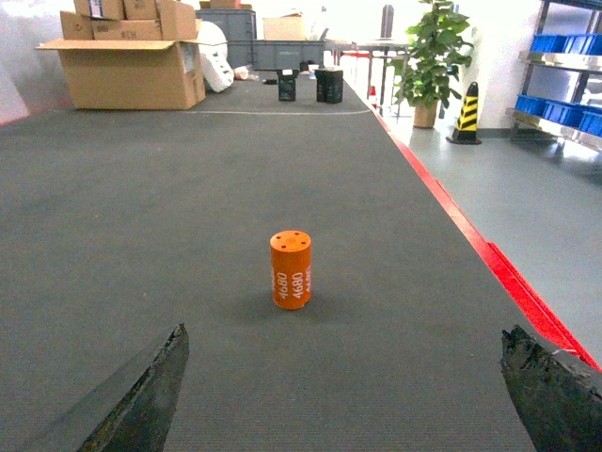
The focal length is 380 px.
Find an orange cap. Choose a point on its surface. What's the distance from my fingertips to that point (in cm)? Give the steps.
Where the fingertips would meet: pixel (340, 319), depth ≈ 10.1 cm
Orange cap: pixel (290, 269), depth ≈ 40.2 cm
Ahead = object depth - fingertip depth = 40.2 - 10.1 = 30.1 cm
Right of the fingertips ≈ -2.7 cm
Down from the fingertips ≈ 1.5 cm
Straight-line distance = √(ahead² + right² + down²) = √(30.1² + (-2.7)² + 1.5²) = 30.3 cm
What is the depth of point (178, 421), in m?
0.309
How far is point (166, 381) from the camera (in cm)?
8.5
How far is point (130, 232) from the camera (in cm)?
59.9
